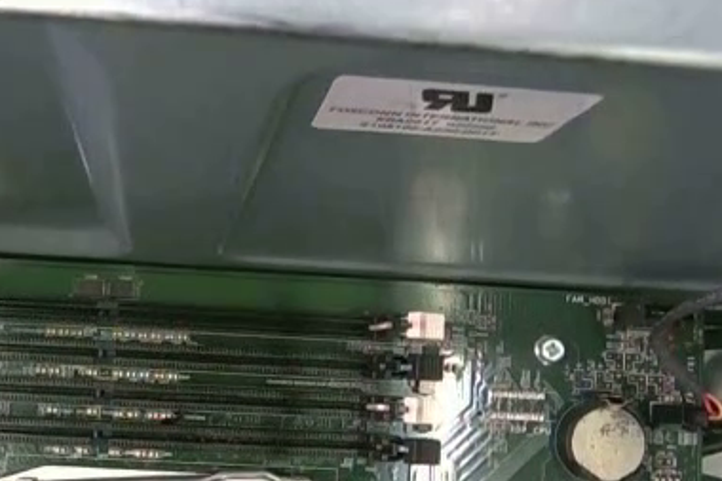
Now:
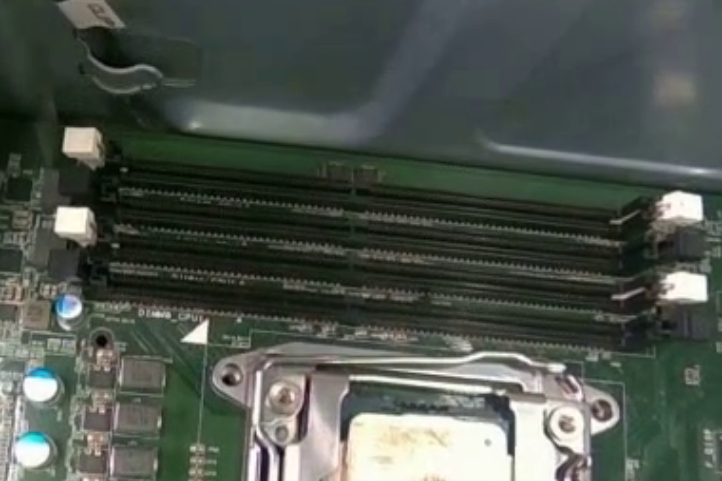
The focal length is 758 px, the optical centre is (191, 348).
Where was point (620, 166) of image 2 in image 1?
[380, 269]
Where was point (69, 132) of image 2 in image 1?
out of view
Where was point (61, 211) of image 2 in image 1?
out of view
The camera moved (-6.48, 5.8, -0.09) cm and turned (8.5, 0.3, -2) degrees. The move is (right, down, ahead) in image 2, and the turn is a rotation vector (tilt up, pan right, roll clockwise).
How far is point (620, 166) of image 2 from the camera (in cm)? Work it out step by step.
In image 1: (380, 269)
Lens distortion: small
Without the rotation = (380, 269) rotated by (-8.5, -0.3, 2) degrees = (376, 388)
Parallax in x = 376 − 620 = -244 px
Pixels from centre = 376 − 191 = 185 px
Depth = (focal length × move right − pixels from centre × move ahead) ÷ parallax = (758 × (-6.48) − 185 × (-0.09)) ÷ (-244) = (-4911.84 − (-16.65)) ÷ (-244) = -4895.19 ÷ (-244) = 20.1 cm
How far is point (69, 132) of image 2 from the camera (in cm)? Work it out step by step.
In image 1: out of view, so can't triangulate
Estimated depth ≈ 17.7 cm
